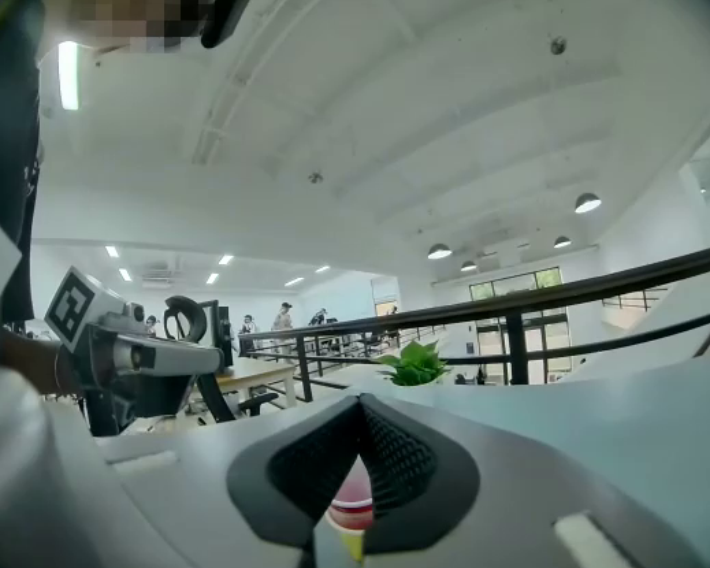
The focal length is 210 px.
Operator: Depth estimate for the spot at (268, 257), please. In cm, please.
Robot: Roughly 335 cm.
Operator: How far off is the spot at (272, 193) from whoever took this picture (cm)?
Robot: Roughly 326 cm.
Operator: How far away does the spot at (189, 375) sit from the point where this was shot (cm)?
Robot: Roughly 16 cm.
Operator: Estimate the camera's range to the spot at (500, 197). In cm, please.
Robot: Roughly 433 cm.
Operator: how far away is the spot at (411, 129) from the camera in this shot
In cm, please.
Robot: Roughly 274 cm.
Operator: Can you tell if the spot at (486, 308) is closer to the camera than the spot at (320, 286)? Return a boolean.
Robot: True
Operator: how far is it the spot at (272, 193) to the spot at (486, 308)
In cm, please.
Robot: Roughly 358 cm.
